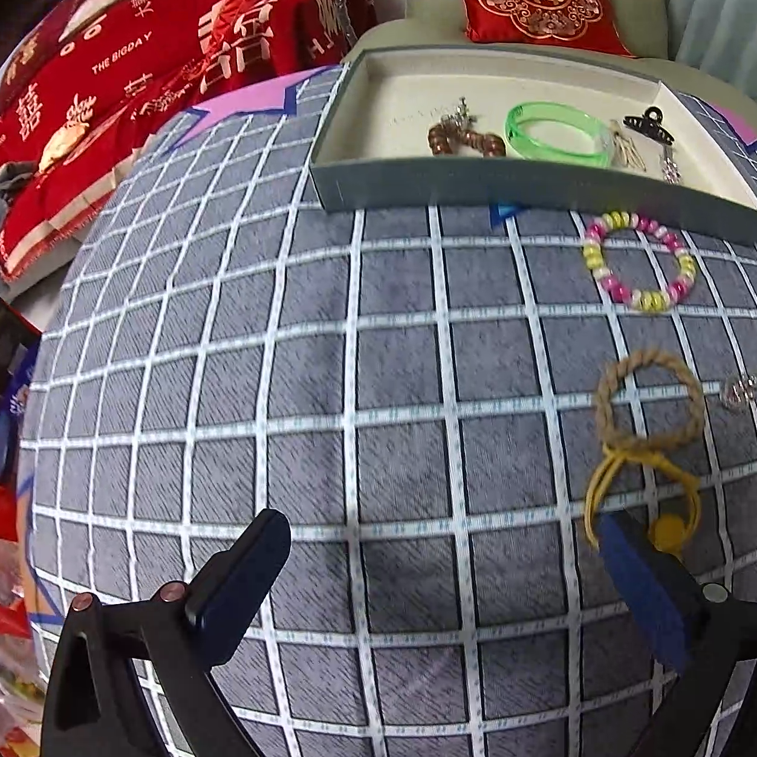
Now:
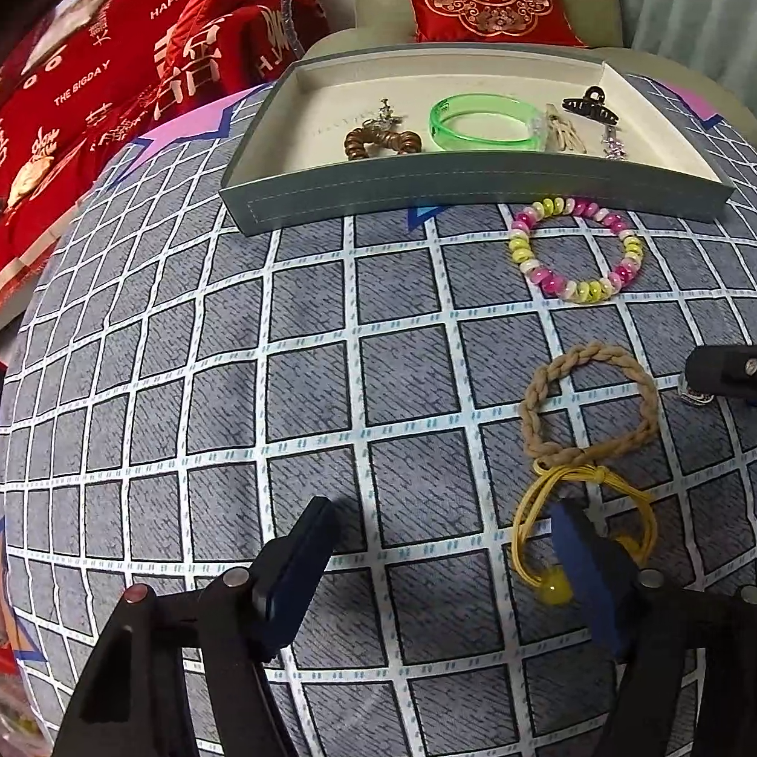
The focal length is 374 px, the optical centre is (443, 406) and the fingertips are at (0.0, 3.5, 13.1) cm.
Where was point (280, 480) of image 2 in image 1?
[368, 448]
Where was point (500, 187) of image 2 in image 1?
[575, 197]
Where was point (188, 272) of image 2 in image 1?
[265, 242]
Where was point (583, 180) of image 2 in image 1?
[648, 198]
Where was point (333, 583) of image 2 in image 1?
[417, 548]
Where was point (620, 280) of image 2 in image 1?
[676, 294]
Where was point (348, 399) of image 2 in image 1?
[439, 377]
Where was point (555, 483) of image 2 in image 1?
[620, 464]
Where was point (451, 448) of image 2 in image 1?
[533, 428]
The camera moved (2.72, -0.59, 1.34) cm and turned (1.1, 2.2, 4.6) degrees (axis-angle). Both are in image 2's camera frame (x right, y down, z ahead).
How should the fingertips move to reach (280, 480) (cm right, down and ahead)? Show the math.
In image 1: (368, 448)
Lens distortion: too large to triangulate
Depth: about 12.5 cm
Right of the camera: about -6.0 cm
Down from the camera: about 2.7 cm
From the fingertips = (right, down, depth) - fingertips = (-6.0, 2.7, 12.5) - (0.0, 3.5, 13.1) = (-6.0, -0.8, -0.6) cm
Between the fingers? no
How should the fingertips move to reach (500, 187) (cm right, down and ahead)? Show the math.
In image 1: (575, 197)
Lens distortion: too large to triangulate
Depth: about 16.0 cm
Right of the camera: about 2.8 cm
Down from the camera: about -10.8 cm
From the fingertips = (right, down, depth) - fingertips = (2.8, -10.8, 16.0) - (0.0, 3.5, 13.1) = (2.8, -14.3, 2.9) cm
Between the fingers? no
